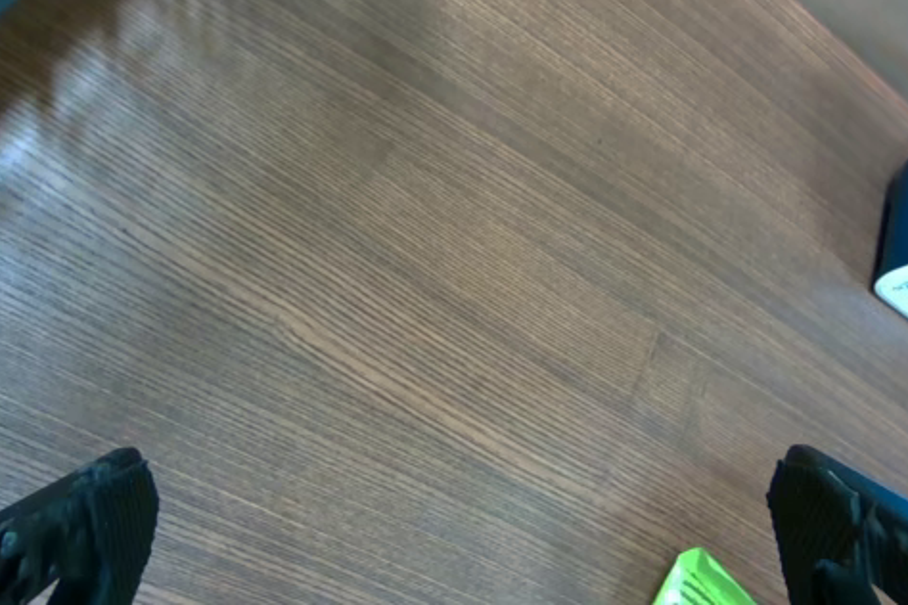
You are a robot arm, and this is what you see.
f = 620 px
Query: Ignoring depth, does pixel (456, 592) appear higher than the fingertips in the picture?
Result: No.
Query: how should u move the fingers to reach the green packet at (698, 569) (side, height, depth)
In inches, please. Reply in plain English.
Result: To get to the green packet at (698, 569): 4.0 inches right, 6.6 inches down and 4.5 inches forward.
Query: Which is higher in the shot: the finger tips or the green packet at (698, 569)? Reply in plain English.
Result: The finger tips are higher in the shot.
